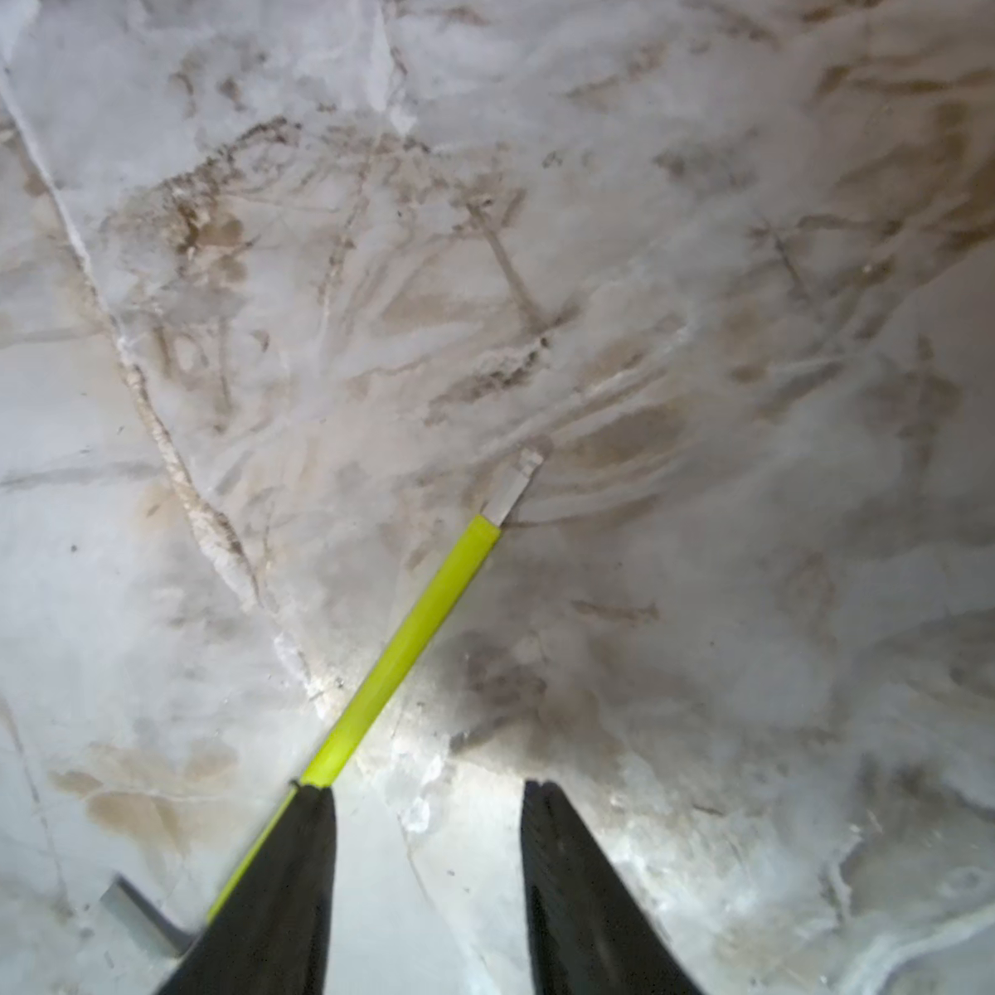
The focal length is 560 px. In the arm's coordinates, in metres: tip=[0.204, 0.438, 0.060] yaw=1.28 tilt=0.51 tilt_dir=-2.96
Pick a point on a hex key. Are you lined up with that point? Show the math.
Hex key: at (405, 639)
Going straight down, the gripper lands at: (475, 720)
Error right in the image ≈ -0.018 m
Error up in the image ≈ 0.017 m
Image right, in the arm's axes = (cos(yaw), sin(yaw)) = (cos(1.28), sin(1.28)) = (0.287, 0.958)
Image up, in the arm's axes = (-sin(yaw), cos(yaw)) = (-0.958, 0.287)
Move = error right × image right + error up × image up = -0.018 × (0.287, 0.958) + 0.017 × (-0.958, 0.287) = (-0.021, -0.012) m
New position = tip + move = (0.204, 0.438) + (-0.021, -0.012) = (0.183, 0.426) m
Distance to move = √((-0.021)² + (-0.012)²) = 0.024 m
Lined up (within 0.02 m)? 0.024 ≥ 0.02, so no
